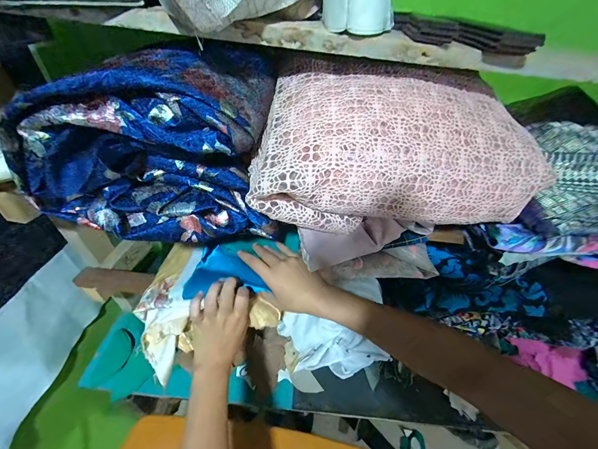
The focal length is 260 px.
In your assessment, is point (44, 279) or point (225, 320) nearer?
point (225, 320)

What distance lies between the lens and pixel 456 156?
0.253 meters

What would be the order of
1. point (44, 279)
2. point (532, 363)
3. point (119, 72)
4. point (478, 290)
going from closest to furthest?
point (119, 72) < point (478, 290) < point (44, 279) < point (532, 363)

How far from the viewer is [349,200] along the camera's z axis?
0.266 metres

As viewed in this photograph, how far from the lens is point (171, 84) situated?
22.9 cm

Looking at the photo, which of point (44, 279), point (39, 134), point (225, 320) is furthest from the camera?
point (44, 279)

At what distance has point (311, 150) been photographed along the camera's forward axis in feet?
0.791

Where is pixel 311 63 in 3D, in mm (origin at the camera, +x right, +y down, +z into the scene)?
(15, -189, 301)

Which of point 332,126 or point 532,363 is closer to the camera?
point 332,126

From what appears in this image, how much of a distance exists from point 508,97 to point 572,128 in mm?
219

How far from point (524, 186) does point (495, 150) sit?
0.050 metres

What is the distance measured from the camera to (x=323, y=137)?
24.6 centimetres

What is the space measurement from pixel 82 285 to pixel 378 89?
66.1 centimetres

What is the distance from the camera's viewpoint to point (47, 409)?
0.633 meters

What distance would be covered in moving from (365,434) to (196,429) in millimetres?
1097

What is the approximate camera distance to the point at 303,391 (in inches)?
24.95

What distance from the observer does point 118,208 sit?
0.305 m

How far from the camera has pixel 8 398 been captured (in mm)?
513

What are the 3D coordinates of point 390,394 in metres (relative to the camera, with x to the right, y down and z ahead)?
(0.225, 0.417, 0.628)

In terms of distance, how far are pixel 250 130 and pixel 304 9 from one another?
14.6cm

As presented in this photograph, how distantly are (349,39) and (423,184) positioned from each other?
15.5cm

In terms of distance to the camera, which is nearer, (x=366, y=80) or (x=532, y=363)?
(x=366, y=80)

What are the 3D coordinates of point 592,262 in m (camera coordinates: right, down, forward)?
(0.390, 0.050, 0.341)
